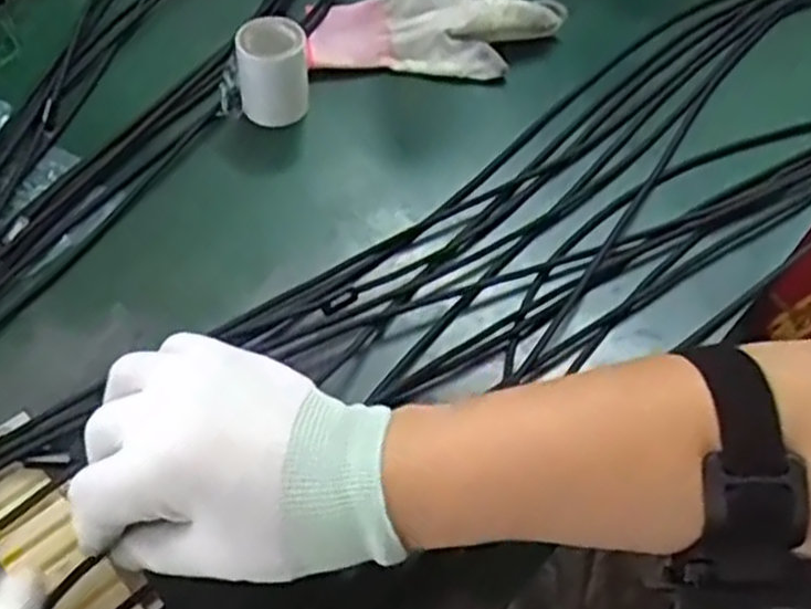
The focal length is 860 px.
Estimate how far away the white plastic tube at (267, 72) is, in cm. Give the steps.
Opposite edges: (269, 16), (274, 127)
True size ≈ 6.7 cm
Size in the image = √((274 - 269)² + (127 - 16)²) = 111 px
Depth = focal length · true size / size in the image = 860 · 6.7 / 111 = 51.9 cm
